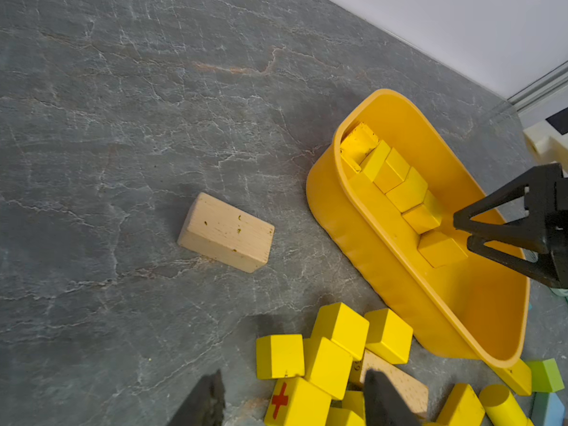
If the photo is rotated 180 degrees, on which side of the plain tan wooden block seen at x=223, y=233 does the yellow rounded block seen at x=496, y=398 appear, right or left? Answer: left
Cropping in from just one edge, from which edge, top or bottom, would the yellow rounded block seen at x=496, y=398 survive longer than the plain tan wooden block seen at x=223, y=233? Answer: top
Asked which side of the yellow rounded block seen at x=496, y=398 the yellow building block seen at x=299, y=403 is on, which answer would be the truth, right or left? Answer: left
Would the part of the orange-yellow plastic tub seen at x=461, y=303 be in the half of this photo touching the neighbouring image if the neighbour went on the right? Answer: yes
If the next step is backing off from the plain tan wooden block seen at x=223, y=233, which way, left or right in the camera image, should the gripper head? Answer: right
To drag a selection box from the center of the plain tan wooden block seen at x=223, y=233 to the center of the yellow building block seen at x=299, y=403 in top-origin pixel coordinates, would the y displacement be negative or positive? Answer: positive
